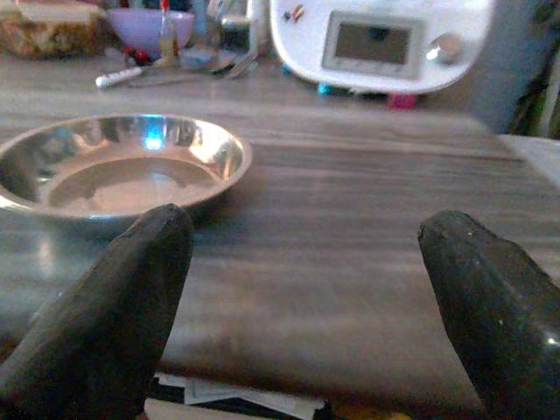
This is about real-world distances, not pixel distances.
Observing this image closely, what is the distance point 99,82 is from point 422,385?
44.1 centimetres

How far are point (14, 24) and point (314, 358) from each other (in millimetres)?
597

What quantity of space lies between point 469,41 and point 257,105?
28.4cm

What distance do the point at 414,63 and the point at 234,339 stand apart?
16.95 inches

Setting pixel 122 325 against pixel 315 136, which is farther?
pixel 315 136

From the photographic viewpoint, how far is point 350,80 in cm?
45.0

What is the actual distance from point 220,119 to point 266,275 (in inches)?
8.82

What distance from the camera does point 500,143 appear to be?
353 millimetres

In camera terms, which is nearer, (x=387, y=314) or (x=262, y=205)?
(x=387, y=314)

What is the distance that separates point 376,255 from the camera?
0.594ft

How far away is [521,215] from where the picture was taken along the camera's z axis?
0.229 meters

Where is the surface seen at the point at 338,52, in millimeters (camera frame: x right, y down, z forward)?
(75, -201, 455)

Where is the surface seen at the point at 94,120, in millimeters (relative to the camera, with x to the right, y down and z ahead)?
(-126, -59, 239)

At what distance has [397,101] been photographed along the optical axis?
0.445 m

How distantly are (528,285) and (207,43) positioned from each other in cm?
66.6

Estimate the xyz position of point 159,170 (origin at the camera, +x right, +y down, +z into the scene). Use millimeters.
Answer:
(-79, -24, 231)

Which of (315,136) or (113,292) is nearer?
(113,292)

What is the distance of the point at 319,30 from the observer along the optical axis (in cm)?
45.9

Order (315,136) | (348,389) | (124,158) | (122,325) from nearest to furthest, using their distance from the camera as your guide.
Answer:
(122,325) → (348,389) → (124,158) → (315,136)

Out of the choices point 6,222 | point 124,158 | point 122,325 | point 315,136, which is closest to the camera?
point 122,325

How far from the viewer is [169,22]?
0.532 metres

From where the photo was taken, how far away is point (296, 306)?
149 millimetres

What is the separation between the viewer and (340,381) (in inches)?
5.12
